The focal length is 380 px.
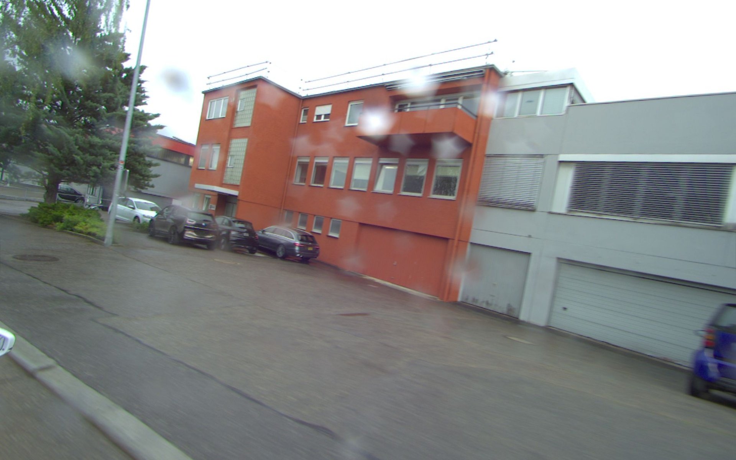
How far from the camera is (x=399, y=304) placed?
1077 cm

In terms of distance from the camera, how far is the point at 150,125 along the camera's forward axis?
15228 millimetres

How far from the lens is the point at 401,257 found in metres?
17.8

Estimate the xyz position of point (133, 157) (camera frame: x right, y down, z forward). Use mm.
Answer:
(-10698, -3619, 17166)

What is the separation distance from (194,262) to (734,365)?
38.0 feet

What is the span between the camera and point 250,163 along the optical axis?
22338mm

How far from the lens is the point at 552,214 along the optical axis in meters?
14.0

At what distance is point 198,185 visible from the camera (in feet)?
74.8

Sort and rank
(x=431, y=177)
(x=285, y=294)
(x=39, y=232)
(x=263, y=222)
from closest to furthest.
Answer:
1. (x=285, y=294)
2. (x=39, y=232)
3. (x=431, y=177)
4. (x=263, y=222)

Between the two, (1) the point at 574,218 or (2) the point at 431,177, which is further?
(2) the point at 431,177

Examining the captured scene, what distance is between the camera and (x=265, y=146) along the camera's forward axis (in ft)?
75.0

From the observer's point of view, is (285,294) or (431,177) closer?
(285,294)

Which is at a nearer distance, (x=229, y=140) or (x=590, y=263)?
(x=590, y=263)

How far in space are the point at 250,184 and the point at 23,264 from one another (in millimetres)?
15595

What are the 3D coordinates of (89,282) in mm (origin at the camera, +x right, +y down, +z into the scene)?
(-4939, 710, 6665)

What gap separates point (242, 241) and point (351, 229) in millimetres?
5598

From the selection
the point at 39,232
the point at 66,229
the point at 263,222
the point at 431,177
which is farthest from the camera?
the point at 263,222

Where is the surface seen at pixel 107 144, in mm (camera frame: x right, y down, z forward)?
(-9599, -3358, 13832)

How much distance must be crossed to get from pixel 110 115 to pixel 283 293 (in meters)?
11.0

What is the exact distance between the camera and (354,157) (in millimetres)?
20441

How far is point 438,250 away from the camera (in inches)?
649

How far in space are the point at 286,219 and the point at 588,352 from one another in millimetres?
18522

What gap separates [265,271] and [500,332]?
7179mm
